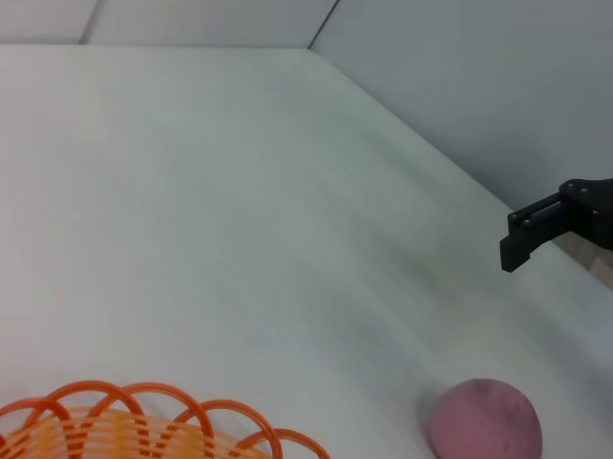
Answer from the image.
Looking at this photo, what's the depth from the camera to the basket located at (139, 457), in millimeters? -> 282 mm
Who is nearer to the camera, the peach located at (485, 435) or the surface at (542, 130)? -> the peach located at (485, 435)
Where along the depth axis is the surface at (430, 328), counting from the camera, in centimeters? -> 52.5 cm
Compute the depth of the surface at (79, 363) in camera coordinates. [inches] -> 13.2 in
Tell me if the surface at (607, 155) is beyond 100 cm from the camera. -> nope
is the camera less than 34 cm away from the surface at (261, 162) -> nope
